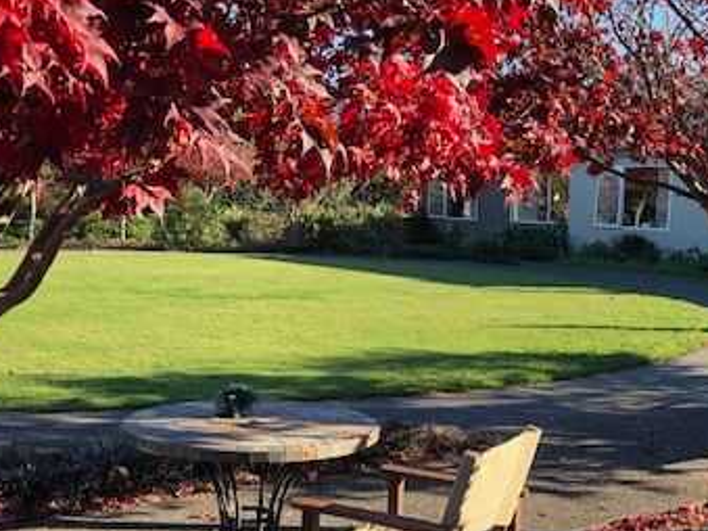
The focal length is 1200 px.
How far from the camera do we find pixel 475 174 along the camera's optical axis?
14.1 ft

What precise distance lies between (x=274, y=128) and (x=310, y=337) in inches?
457

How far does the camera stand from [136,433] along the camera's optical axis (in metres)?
4.56

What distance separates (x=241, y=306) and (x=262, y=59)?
51.2ft

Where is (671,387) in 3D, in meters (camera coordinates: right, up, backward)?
(3.05, -1.17, -11.60)

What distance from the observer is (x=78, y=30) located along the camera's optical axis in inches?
83.7

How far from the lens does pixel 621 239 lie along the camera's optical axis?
31.8 meters

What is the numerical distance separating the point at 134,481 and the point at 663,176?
3633 mm

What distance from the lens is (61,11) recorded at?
2.12 m

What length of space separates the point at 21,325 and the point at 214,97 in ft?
42.4

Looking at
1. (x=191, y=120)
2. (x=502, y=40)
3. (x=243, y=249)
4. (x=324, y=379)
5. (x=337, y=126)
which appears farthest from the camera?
(x=243, y=249)

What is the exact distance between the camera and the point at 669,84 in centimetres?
580

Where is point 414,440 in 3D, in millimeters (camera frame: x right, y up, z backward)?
(400, -1154, -7962)

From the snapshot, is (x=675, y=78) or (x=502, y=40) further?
(x=675, y=78)

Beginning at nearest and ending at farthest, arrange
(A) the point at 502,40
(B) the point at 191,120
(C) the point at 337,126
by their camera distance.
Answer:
1. (B) the point at 191,120
2. (C) the point at 337,126
3. (A) the point at 502,40

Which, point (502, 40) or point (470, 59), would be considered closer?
point (470, 59)

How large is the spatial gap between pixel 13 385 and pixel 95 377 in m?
0.88

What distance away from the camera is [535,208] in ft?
113

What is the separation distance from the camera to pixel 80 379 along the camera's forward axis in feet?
36.3

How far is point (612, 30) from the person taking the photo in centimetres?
573

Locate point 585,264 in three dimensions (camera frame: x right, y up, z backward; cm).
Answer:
(596, 3, -3105)

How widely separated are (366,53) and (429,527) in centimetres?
153

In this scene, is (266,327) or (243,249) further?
(243,249)
